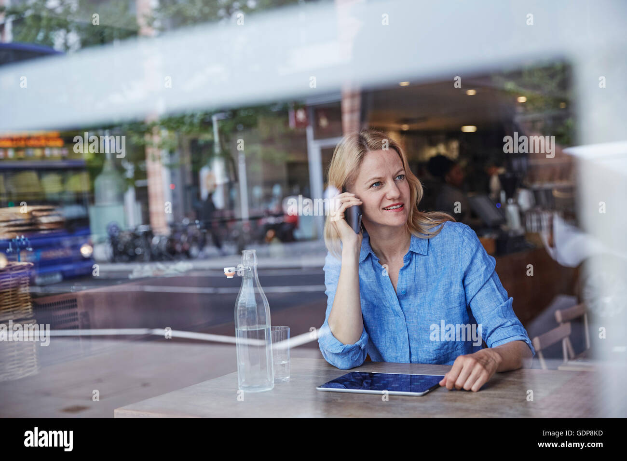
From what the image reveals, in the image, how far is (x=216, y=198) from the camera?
35.6 ft

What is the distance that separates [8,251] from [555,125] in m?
6.63

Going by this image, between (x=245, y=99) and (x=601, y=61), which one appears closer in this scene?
(x=601, y=61)

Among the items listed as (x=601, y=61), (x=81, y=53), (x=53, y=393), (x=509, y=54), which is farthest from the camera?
(x=81, y=53)

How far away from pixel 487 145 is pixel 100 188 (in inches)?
225

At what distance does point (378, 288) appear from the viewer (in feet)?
6.09

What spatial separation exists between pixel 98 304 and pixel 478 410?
3852 millimetres

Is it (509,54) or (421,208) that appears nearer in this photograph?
(421,208)

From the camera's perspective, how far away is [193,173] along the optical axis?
11.2 m

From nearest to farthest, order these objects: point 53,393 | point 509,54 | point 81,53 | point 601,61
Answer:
point 53,393 < point 601,61 < point 509,54 < point 81,53

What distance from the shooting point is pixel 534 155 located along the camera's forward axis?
7316mm

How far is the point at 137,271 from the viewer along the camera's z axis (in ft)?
18.9

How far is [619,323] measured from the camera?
4629mm

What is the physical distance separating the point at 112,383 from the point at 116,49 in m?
6.89

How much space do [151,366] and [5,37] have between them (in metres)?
5.56

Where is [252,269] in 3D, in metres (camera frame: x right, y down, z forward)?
(-0.16, 0.10, 1.56)

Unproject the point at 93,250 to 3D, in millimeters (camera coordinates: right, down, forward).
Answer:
(-3179, 297, 8727)

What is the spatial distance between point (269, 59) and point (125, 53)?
241 centimetres

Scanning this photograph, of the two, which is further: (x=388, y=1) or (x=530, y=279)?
(x=388, y=1)

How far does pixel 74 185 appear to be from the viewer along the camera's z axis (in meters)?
8.11

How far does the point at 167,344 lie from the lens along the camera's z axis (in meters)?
5.65

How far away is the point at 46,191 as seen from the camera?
25.4 feet

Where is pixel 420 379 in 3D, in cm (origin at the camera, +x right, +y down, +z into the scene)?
(27, 37, 149)
